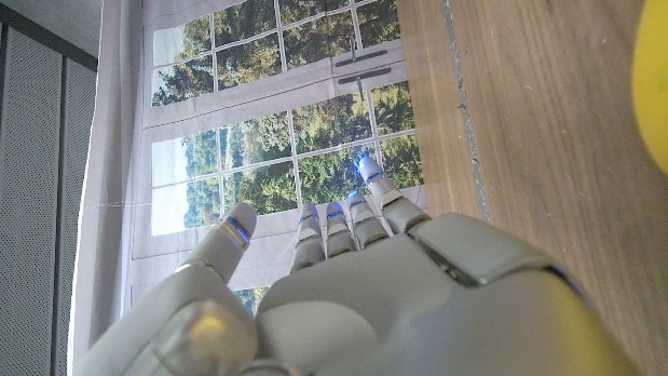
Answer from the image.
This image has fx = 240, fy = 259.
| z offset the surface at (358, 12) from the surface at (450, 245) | 54.5 centimeters |
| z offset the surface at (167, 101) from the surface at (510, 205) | 46.4 centimeters |
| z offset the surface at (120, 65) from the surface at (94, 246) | 11.2 centimeters |
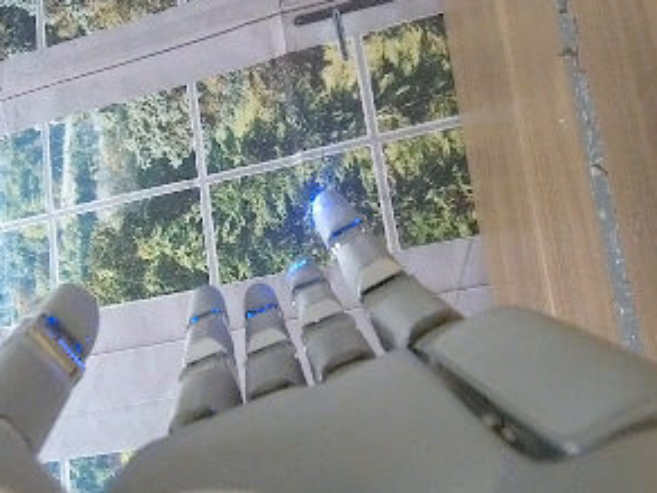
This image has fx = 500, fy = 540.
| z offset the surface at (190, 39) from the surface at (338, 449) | 53.1 centimeters |
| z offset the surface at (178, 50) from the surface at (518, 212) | 19.1 centimeters |
